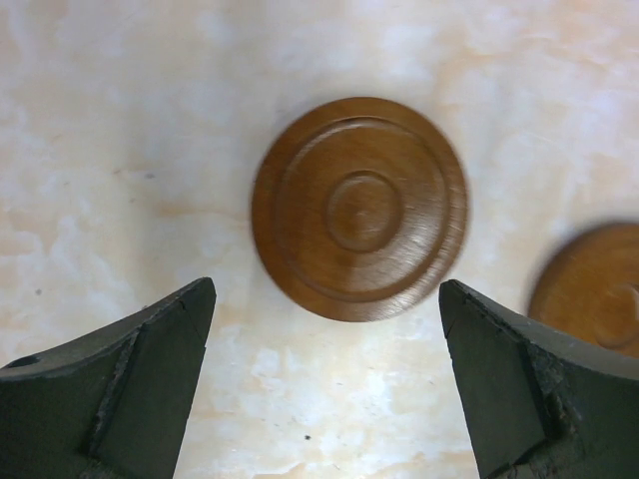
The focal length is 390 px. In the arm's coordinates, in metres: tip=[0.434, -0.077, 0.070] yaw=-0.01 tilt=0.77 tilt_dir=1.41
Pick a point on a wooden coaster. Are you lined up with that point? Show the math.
Wooden coaster: at (357, 212)
Spot straight below the gripper: (315, 269)
Error right in the picture ≈ 0.021 m
Error up in the picture ≈ 0.027 m
Picture right, in the arm's axes = (cos(yaw), sin(yaw)) = (cos(-0.01), sin(-0.01)) = (1.000, -0.010)
Picture up, in the arm's axes = (-sin(yaw), cos(yaw)) = (0.010, 1.000)
Move = error right * picture right + error up * picture up = 0.021 * (1.000, -0.010) + 0.027 * (0.010, 1.000) = (0.021, 0.027) m
Target = tip + move = (0.434, -0.077) + (0.021, 0.027) = (0.455, -0.050) m
Length of the move = sqrt(0.021^2 + 0.027^2) = 0.034 m
Lined up (within 0.02 m)? 0.034 >= 0.02, so no
